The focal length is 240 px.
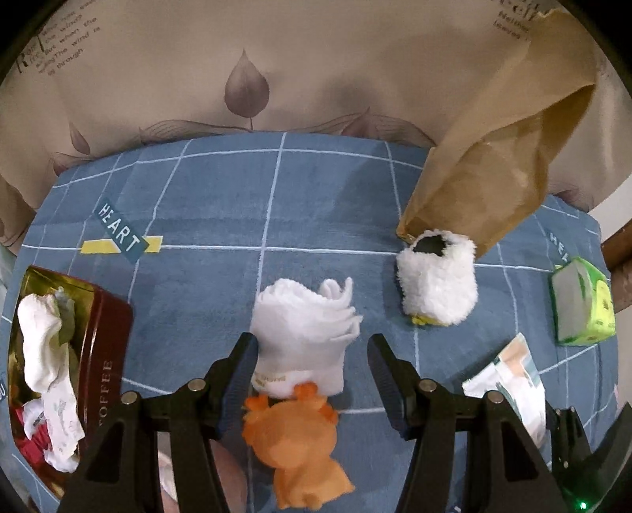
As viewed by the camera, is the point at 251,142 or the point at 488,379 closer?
the point at 488,379

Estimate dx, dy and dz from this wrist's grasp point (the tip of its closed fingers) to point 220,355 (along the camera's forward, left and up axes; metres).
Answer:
(0.032, 0.067, -0.027)

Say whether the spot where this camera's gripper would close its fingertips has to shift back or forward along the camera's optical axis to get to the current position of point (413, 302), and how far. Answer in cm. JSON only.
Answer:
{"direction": "forward", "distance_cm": 2.6}

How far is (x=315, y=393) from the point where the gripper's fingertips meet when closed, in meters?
0.038

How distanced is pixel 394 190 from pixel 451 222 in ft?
0.298

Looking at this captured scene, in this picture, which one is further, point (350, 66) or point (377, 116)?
point (377, 116)

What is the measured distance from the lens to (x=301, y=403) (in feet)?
0.416

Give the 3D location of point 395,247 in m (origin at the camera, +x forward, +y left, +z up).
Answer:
(0.205, -0.074, 0.022)

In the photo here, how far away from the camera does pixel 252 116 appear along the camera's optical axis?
0.810 feet

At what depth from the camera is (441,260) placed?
14.8cm

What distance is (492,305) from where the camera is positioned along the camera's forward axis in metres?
0.186

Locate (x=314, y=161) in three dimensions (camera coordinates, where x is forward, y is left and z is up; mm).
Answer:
(241, -3, 119)

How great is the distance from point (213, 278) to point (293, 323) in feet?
0.338

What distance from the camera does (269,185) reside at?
0.739ft

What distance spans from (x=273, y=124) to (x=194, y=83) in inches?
4.49

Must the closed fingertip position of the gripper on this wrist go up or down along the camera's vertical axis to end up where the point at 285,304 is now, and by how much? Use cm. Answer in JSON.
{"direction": "up", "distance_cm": 1.9}

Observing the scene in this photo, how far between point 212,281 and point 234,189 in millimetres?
97

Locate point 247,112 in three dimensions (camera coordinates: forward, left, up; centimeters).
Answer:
(24.0, 7.8, 19.4)

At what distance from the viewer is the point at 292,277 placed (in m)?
0.190

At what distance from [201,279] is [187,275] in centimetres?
1.5

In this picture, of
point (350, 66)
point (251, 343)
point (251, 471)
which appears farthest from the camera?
point (350, 66)

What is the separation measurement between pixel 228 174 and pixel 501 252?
312mm

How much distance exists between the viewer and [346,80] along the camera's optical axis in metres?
0.200

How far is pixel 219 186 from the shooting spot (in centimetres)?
22.3

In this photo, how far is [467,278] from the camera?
145 mm

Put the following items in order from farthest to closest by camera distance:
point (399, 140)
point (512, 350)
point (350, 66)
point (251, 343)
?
point (399, 140) > point (350, 66) > point (512, 350) > point (251, 343)
